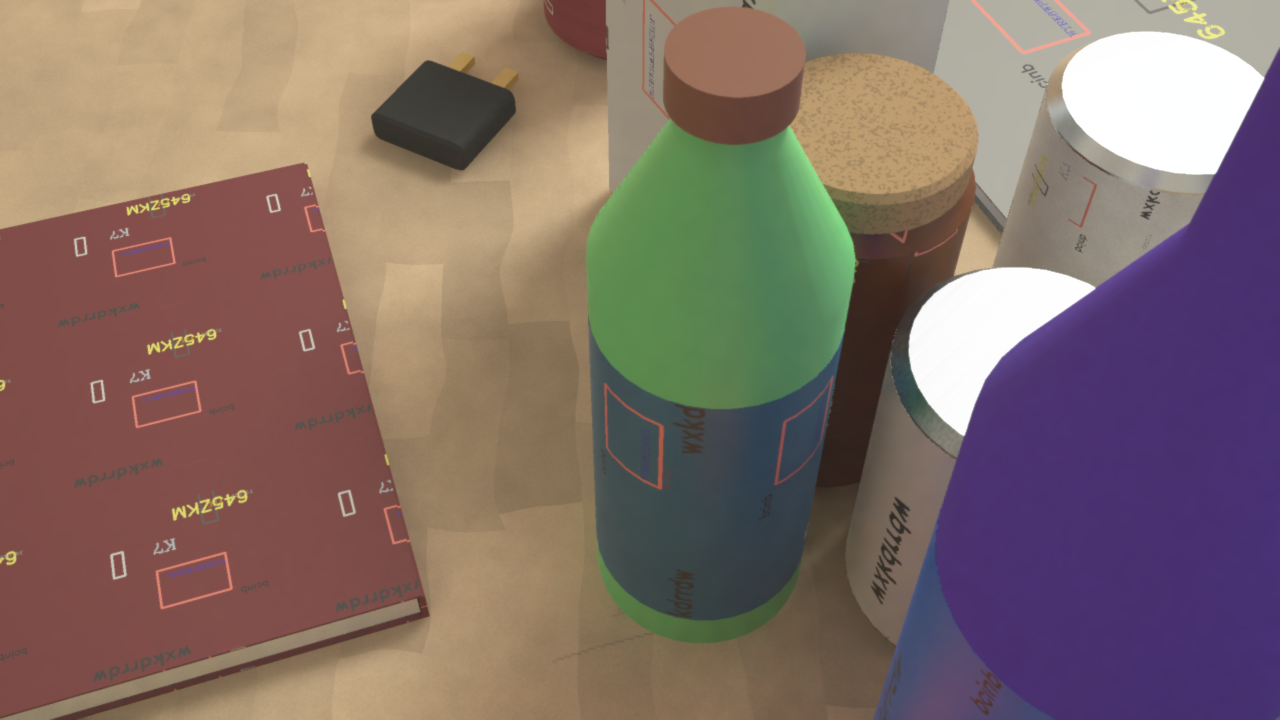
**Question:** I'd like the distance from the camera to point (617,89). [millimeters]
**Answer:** 508 mm

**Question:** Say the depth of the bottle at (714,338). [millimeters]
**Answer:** 318 mm

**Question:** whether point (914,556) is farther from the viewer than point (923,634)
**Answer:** yes

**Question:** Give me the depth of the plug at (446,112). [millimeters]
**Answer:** 564 mm

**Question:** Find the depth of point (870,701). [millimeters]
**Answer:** 419 mm

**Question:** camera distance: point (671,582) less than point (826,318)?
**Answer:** no

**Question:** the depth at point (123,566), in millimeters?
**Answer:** 431 mm

